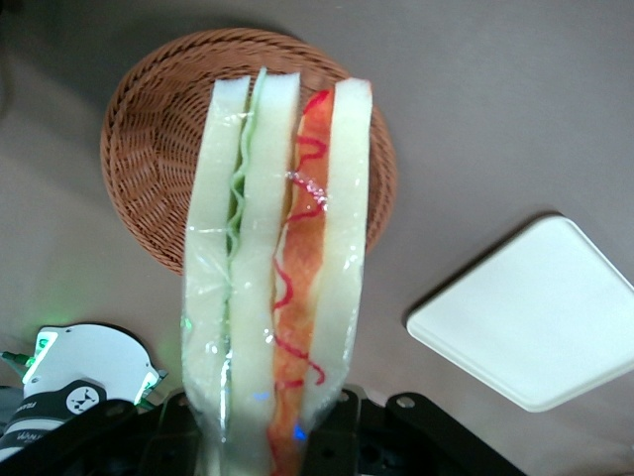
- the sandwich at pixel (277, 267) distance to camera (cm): 9.6
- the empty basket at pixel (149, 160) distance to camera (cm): 41.0
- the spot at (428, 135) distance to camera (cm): 41.3
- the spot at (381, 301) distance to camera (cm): 55.4
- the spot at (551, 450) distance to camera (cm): 80.6
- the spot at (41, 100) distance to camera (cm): 38.7
